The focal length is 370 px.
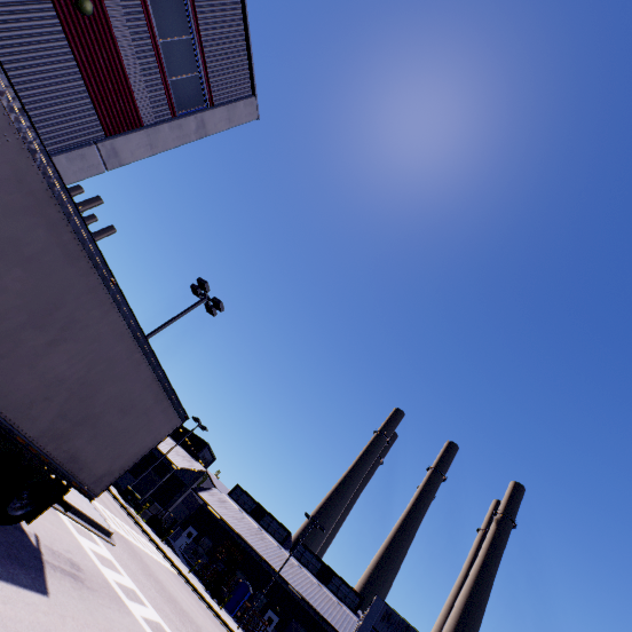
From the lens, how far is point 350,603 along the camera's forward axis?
4442cm

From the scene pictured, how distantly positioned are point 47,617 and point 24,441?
2948 mm

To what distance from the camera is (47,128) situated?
468 inches

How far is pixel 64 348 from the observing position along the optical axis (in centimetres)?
699

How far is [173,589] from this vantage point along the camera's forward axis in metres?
19.9

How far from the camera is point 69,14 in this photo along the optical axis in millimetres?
11099

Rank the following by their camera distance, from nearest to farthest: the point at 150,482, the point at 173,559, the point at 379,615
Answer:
the point at 173,559 → the point at 379,615 → the point at 150,482

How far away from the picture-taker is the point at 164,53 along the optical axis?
13.6 meters

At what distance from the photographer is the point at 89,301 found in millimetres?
6988

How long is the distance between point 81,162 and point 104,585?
12909 mm

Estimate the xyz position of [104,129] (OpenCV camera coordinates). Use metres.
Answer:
(-7.23, -6.38, 13.09)

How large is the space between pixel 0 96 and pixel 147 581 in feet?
58.1

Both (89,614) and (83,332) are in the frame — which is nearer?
(83,332)

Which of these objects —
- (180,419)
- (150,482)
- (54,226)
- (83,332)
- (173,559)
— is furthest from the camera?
(150,482)

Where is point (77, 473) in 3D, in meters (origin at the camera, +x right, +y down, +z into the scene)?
(-5.29, 3.52, 8.38)

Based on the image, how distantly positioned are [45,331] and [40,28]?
9.77 m

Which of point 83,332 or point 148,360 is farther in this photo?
point 148,360

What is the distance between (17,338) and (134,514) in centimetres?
3371

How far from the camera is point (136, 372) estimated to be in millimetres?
8501

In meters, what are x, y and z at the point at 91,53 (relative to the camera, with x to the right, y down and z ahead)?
(-6.95, -8.14, 11.87)

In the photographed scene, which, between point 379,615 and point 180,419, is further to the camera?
point 379,615

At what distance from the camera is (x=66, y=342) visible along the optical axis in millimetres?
6976

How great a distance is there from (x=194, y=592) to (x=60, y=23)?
1288 inches
